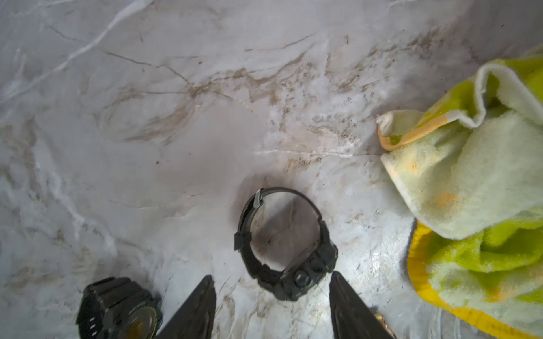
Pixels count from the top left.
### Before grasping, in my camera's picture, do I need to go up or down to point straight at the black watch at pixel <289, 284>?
down

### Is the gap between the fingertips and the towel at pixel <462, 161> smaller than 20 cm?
yes

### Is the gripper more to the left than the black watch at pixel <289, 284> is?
yes

